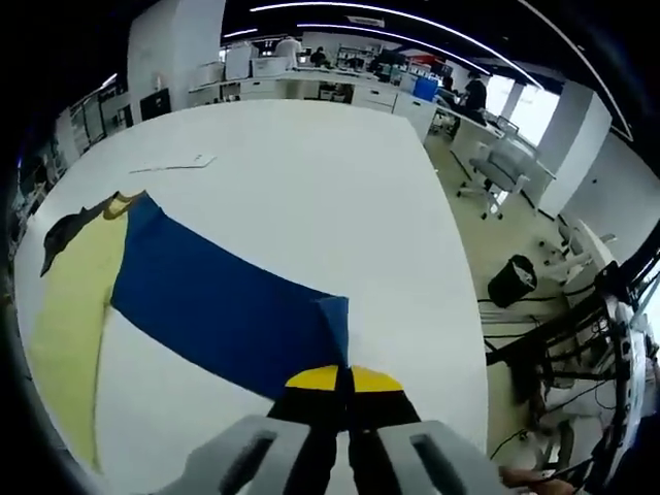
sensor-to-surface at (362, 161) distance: 0.39 meters
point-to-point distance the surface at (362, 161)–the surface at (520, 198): 3.61 meters
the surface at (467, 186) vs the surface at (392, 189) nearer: the surface at (392, 189)
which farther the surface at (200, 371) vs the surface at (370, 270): the surface at (370, 270)
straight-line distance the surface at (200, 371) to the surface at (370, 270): 0.20 meters
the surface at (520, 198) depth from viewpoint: 2.46 meters
